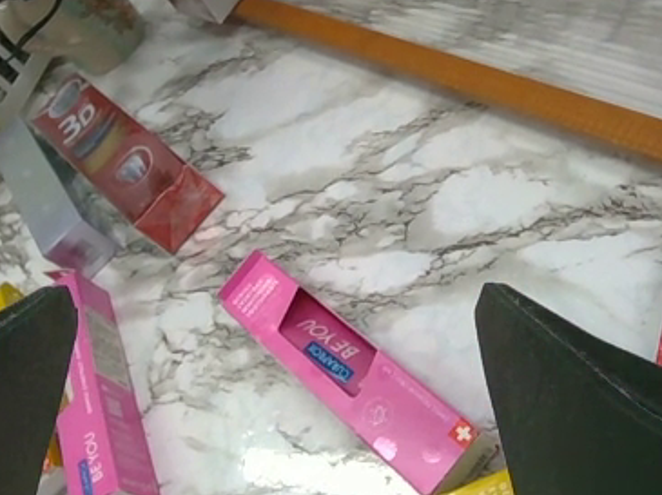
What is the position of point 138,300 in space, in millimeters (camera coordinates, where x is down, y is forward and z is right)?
(35, 475, -129)

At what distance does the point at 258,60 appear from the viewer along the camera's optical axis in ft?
1.754

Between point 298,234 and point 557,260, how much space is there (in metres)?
0.156

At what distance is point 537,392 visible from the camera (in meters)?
0.114

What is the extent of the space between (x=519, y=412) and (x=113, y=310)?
39.9cm

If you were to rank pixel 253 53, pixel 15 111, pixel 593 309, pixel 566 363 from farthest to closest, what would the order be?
pixel 15 111 → pixel 253 53 → pixel 593 309 → pixel 566 363

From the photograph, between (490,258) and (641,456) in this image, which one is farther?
(490,258)

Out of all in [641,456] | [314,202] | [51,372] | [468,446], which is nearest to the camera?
[641,456]

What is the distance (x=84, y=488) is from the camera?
0.375 meters

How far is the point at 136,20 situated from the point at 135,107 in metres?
0.096

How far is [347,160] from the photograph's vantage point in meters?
0.449

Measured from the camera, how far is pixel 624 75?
388mm

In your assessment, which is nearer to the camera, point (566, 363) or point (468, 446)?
point (566, 363)

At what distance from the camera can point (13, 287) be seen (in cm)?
50.7

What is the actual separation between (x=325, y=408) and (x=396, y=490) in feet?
0.188

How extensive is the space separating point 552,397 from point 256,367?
313 mm

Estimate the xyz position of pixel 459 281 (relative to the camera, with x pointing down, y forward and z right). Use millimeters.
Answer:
(18, 376, 67)

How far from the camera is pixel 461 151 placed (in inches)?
16.28

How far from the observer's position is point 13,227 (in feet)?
1.902

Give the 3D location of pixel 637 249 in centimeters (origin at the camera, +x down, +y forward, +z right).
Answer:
(0.1, 34.2, 14.5)

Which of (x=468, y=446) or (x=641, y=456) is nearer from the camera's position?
(x=641, y=456)

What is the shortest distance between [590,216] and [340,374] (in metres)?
0.147

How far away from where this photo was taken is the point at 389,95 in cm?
45.9
